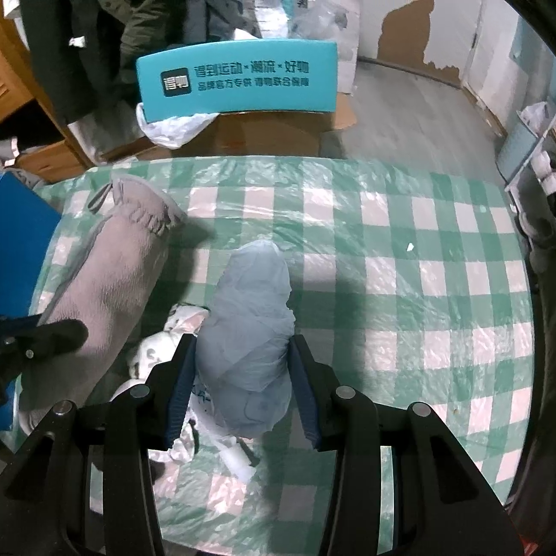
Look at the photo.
Prompt: Does the plastic bag @ (247, 331) come in narrower than 2 centimeters?
Response: Nope

Prompt: If the robot picked up the plastic bag @ (247, 331) and set it down at the teal box @ (261, 74), would the object move farther from the camera or closer to the camera?
Response: Farther

Prompt: Which is true of the plastic bag @ (247, 331) compared with the cardboard box @ (280, 134): it is farther from the camera, or it is closer to the camera?
Response: Closer

Prompt: With respect to the picture, does the cardboard box @ (280, 134) head down or up to reach the plastic bag @ (247, 331)?
Response: Down

Prompt: When the plastic bag @ (247, 331) is moved to the teal box @ (261, 74), is the motion up or down in the image?
Response: Up

